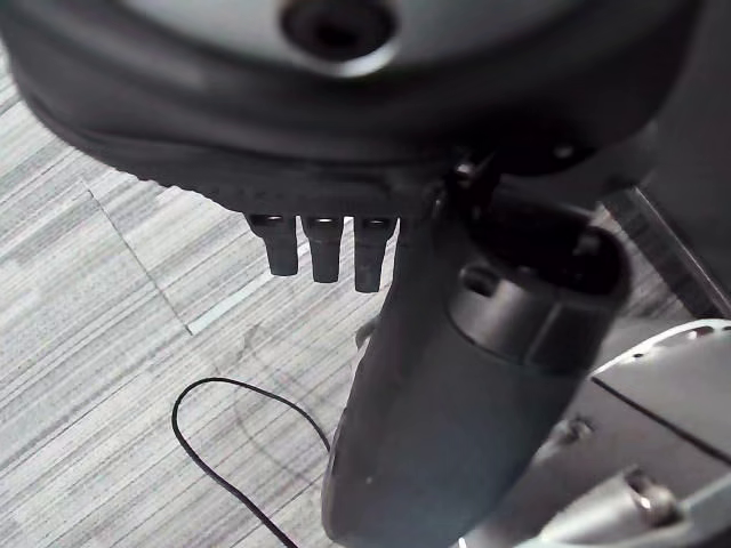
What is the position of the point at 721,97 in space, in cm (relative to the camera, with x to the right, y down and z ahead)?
(24.8, -13.2, 23.6)

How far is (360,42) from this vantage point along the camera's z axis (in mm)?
41

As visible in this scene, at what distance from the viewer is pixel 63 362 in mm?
610

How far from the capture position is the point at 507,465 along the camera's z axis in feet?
0.292

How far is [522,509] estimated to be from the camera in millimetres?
123

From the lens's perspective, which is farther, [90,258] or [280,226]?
[90,258]

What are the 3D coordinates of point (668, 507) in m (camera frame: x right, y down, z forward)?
(0.079, 0.059, 0.090)

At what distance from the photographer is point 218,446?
596mm

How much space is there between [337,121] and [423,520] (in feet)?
0.405

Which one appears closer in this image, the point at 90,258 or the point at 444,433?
the point at 444,433

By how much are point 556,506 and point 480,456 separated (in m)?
0.059

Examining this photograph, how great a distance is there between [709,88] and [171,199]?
2.347 feet

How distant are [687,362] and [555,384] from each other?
13.1cm

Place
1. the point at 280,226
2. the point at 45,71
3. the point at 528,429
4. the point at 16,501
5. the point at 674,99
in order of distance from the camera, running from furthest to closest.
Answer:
1. the point at 16,501
2. the point at 674,99
3. the point at 280,226
4. the point at 528,429
5. the point at 45,71

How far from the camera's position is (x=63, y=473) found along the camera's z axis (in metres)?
0.597

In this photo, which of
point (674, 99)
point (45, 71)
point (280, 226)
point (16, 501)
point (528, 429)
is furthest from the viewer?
point (16, 501)

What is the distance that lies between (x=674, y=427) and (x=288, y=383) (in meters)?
0.556

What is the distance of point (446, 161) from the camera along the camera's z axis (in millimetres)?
62

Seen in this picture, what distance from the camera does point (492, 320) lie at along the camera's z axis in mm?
65

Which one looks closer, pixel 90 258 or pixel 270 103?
pixel 270 103

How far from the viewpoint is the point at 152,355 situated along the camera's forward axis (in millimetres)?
614

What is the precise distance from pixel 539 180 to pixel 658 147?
1.130 ft

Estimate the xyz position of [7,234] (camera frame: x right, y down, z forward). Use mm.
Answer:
(-662, -93, 623)
